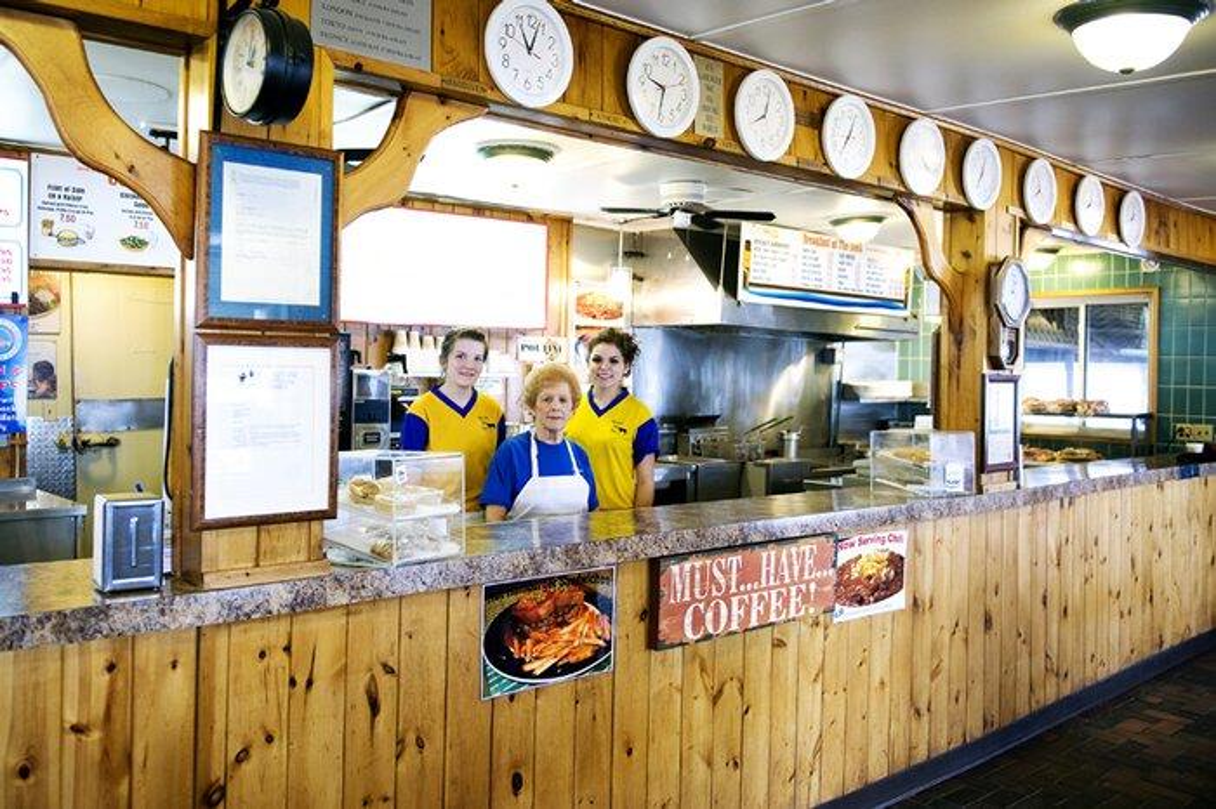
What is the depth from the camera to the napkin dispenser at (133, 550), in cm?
226.2
